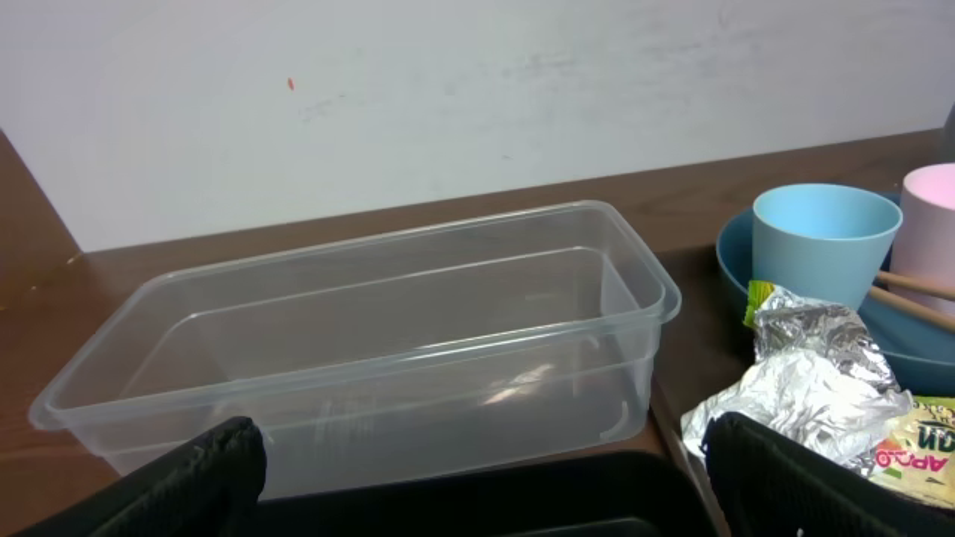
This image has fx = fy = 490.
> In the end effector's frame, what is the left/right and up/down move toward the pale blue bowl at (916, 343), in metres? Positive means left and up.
[-0.274, -0.102]
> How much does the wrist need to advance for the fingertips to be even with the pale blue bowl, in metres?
0.180
